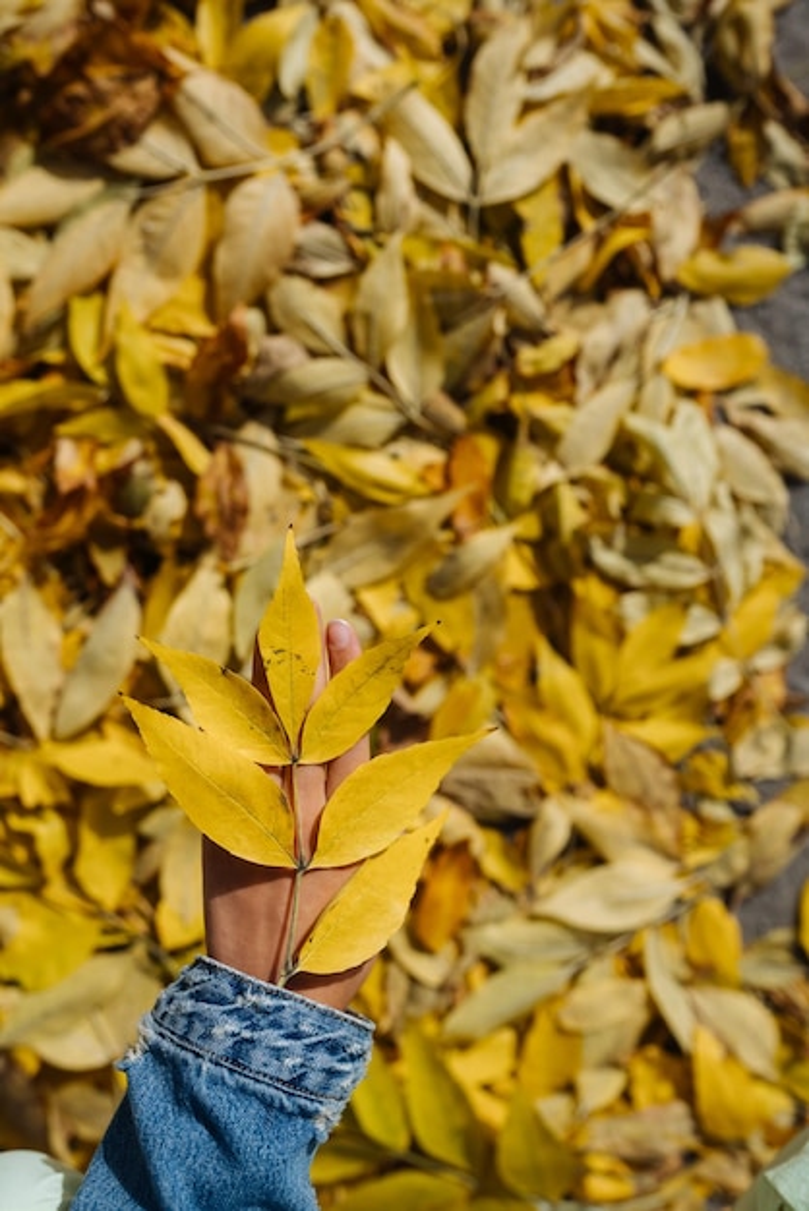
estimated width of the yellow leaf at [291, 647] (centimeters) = 2.7
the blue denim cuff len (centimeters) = 10.1
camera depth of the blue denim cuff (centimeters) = 83.5
